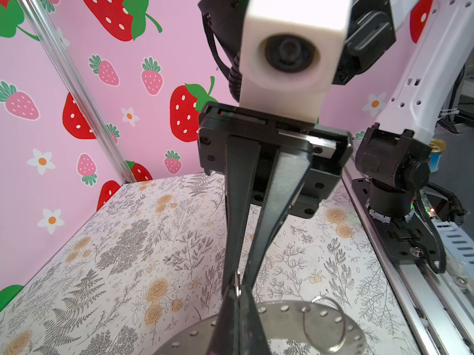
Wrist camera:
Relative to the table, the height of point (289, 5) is 32.0 centimeters.
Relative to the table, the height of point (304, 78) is 29.6 centimeters.
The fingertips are 22.7 centimeters off the table.
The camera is 31.6 centimeters above the table.
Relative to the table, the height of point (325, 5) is 31.8 centimeters.
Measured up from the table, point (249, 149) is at 26.3 centimeters.
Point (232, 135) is 26.9 centimeters above the table.
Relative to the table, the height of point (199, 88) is 22.7 centimeters.
